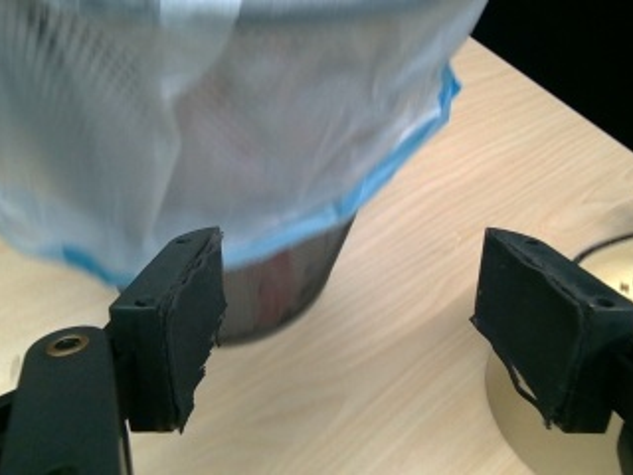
what is distance of the spot at pixel [523, 196] to the camera
Approx. 475 millimeters.

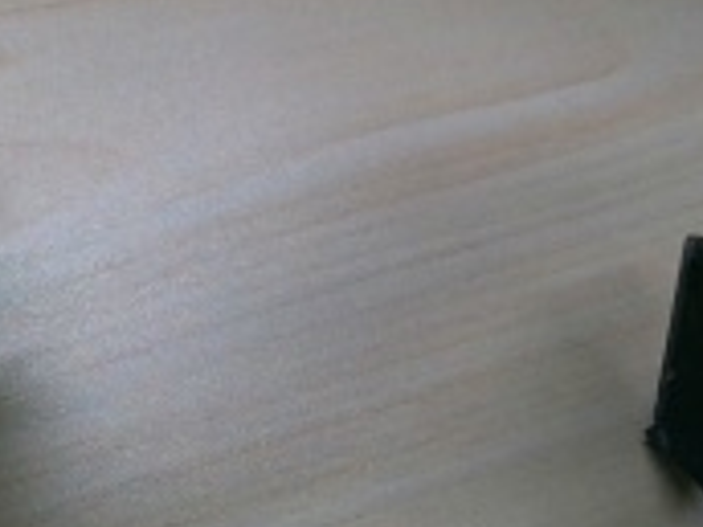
what is distance of the spot at pixel [476, 87] to the camera
Approx. 127 millimeters.

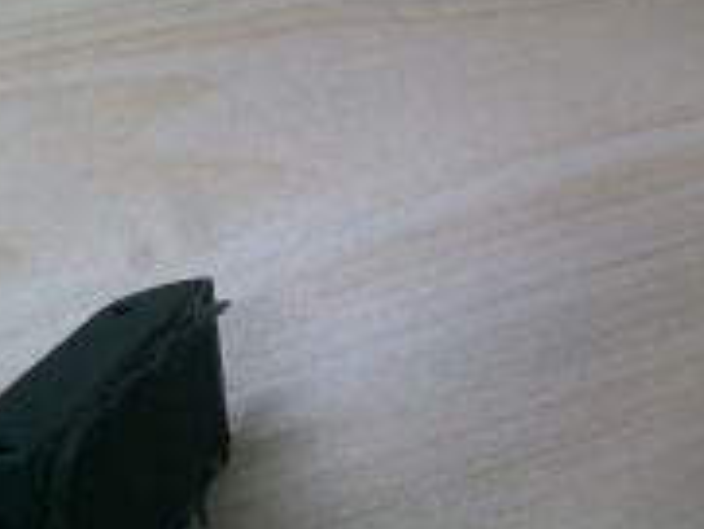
what is distance of the spot at pixel [624, 398] to the camera
Approx. 102 millimeters.

